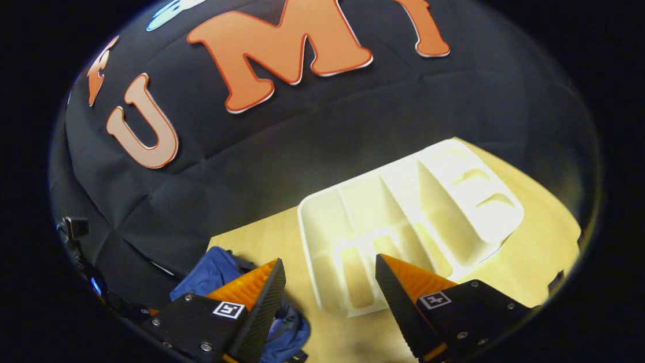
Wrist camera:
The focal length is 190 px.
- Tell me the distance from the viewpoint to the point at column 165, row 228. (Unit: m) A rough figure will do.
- 0.45m
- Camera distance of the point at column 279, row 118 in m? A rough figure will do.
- 0.39m
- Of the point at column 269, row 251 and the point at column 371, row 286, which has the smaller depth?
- the point at column 371, row 286
